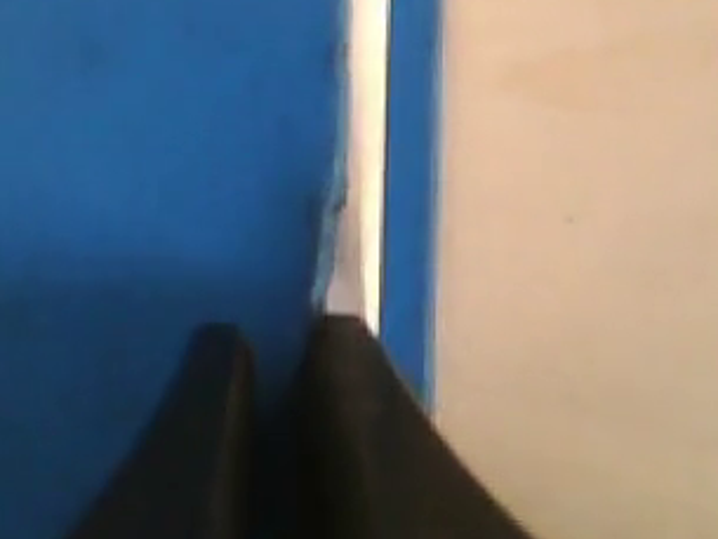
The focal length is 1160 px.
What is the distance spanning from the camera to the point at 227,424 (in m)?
0.10

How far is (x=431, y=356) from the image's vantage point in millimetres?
138

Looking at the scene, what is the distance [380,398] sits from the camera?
102 mm

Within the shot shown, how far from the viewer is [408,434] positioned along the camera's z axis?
9.7 cm

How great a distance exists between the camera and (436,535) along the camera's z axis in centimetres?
8.3

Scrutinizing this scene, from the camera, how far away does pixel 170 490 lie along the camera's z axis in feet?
0.29
